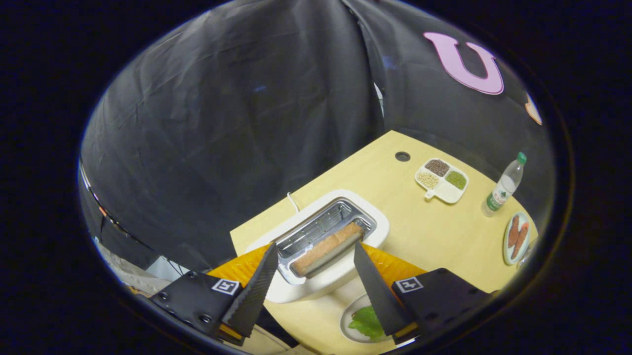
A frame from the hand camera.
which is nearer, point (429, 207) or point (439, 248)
Point (439, 248)

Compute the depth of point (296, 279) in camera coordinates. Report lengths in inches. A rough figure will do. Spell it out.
Six inches

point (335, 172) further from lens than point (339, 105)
No

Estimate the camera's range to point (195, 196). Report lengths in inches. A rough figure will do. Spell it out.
Twenty-three inches

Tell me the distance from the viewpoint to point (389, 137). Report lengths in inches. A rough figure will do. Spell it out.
Twenty-four inches

